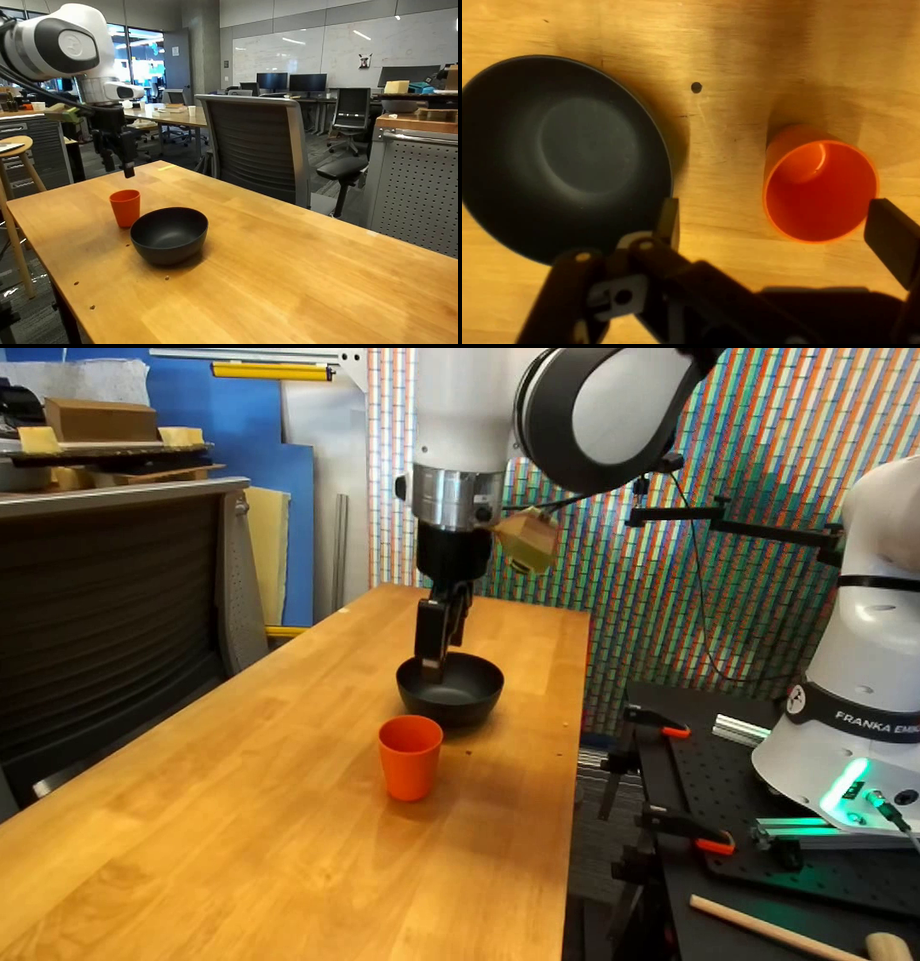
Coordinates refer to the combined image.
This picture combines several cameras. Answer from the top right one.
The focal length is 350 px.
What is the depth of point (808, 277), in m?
0.37
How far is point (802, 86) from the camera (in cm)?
29.6
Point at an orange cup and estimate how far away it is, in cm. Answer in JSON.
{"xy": [820, 192], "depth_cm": 29.0}
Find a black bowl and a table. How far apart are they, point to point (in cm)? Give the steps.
Black bowl: at (584, 143), depth ≈ 32.4 cm
Table: at (717, 192), depth ≈ 33.9 cm
Gap in the image plane ≈ 13.2 cm
Depth gap = 33.9 - 32.4 = 1.5 cm
Straight-line distance = √(gap in the image plane² + depth gap²) = √(13.2² + 1.5²) = 13.3 cm
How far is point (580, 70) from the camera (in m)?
0.27
